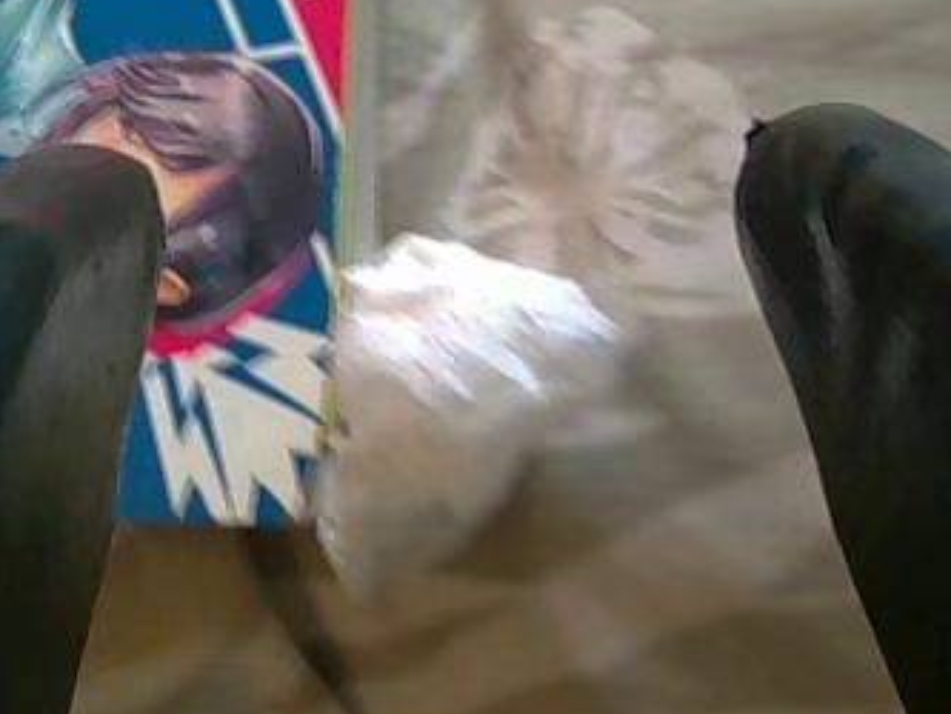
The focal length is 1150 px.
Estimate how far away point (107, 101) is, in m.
0.204
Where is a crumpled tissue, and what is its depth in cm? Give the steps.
Location: (449, 384)
Endpoints: (308, 508), (539, 271)
Size in the image = sqrt((539 - 308)^2 + (508 - 271)^2) = 331 px
Physical size: about 5.2 cm
Distance from the camera = focal length * physical size / size in the image = 1150 * 5.2 / 331 = 18.1 cm
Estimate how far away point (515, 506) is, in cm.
18.5
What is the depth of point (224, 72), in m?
0.199
